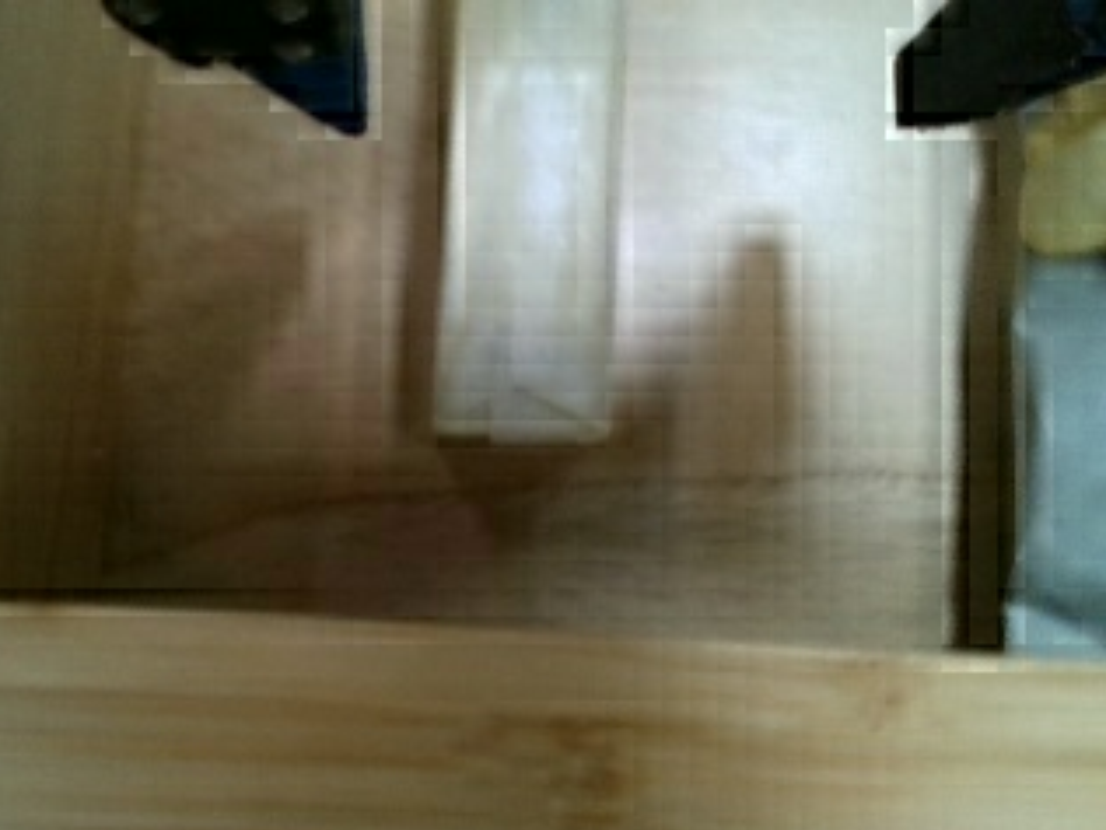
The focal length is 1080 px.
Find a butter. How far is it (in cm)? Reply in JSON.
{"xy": [523, 225], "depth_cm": 18.7}
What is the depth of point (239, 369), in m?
0.218
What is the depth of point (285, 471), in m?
0.215
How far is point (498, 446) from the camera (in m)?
0.215
